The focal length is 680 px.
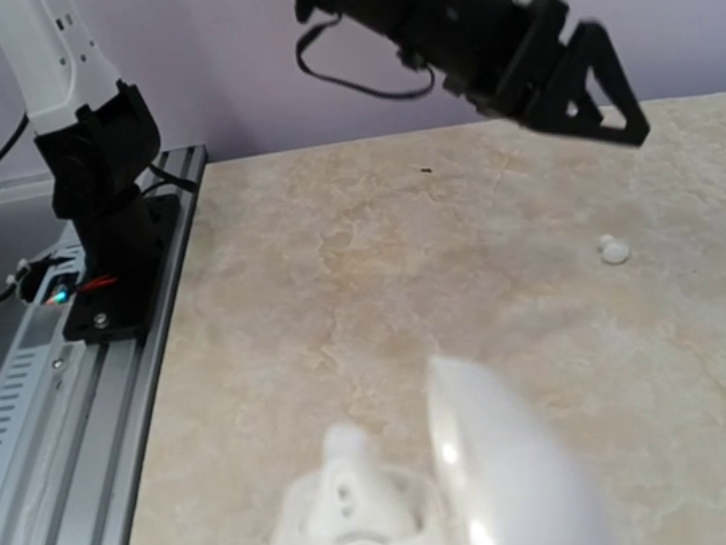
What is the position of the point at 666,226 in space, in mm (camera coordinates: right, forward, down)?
(246, 525, -37)

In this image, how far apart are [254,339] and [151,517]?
0.496ft

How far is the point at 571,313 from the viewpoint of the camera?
1.510 feet

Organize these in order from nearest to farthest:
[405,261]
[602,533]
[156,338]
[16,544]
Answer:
1. [602,533]
2. [16,544]
3. [156,338]
4. [405,261]

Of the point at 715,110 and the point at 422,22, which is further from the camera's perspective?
the point at 715,110

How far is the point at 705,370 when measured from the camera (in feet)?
1.319

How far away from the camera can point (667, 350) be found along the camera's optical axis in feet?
1.378

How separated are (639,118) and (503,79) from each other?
9.5 cm

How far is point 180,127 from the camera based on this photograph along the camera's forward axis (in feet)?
2.436

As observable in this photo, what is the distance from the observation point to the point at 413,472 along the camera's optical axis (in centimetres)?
37.6

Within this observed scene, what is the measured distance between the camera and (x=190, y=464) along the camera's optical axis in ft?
1.303

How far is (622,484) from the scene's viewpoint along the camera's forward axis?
0.349m

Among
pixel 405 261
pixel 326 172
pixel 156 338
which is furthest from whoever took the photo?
pixel 326 172

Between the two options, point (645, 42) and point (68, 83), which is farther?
point (645, 42)

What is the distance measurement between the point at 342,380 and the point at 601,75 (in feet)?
0.800

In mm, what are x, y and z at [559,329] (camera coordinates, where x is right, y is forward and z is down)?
(133, 450, 38)

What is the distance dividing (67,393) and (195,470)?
0.129 metres

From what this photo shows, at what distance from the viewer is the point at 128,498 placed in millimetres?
380

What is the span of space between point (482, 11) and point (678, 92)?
53.4 centimetres

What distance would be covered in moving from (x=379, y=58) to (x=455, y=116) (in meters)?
0.114

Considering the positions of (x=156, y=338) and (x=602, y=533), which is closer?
(x=602, y=533)

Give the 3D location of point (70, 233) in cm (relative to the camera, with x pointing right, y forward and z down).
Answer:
(-28.8, 63.7, -3.8)

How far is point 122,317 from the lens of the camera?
0.500 m
